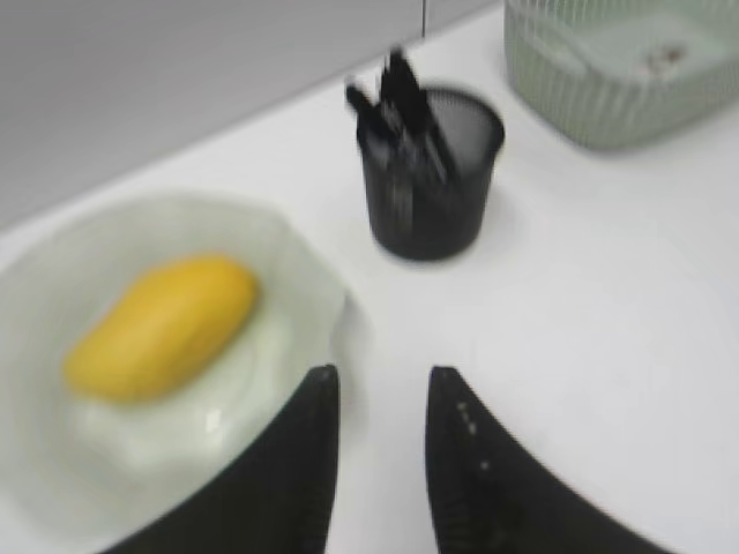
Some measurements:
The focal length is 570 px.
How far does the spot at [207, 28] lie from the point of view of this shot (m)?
0.406 metres.

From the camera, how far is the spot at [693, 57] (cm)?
44.4 centimetres.

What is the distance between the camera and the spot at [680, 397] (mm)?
319 millimetres.

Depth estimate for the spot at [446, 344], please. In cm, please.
34.4 centimetres.

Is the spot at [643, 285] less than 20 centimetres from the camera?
No.

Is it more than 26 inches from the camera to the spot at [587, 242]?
No.

